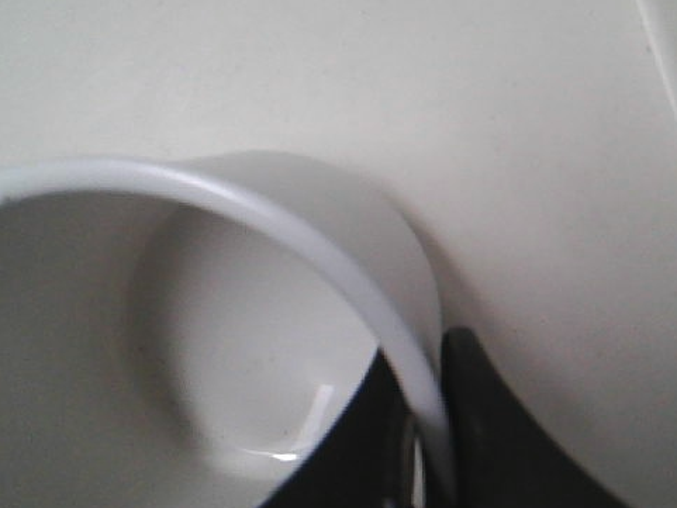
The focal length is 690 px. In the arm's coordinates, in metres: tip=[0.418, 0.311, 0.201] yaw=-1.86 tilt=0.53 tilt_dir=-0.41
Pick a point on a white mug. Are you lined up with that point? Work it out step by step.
White mug: at (183, 318)
Spot straight below the gripper: (420, 358)
Offset right in the picture ≈ -0.059 m
Offset up in the picture ≈ 0.013 m
Picture right, in the arm's axes = (cos(yaw), sin(yaw)) = (cos(-1.86), sin(-1.86)) = (-0.285, -0.958)
Picture up, in the arm's axes = (-sin(yaw), cos(yaw)) = (0.958, -0.285)
Move = offset right × picture right + offset up × picture up = -0.059 × (-0.285, -0.958) + 0.013 × (0.958, -0.285) = (0.029, 0.053) m
Goal = tip + move = (0.418, 0.311) + (0.029, 0.053) = (0.447, 0.364) m
Length of the move = √(0.029² + 0.053²) = 0.060 m
Lined up (within 0.02 m)? 0.060 ≥ 0.02, so no
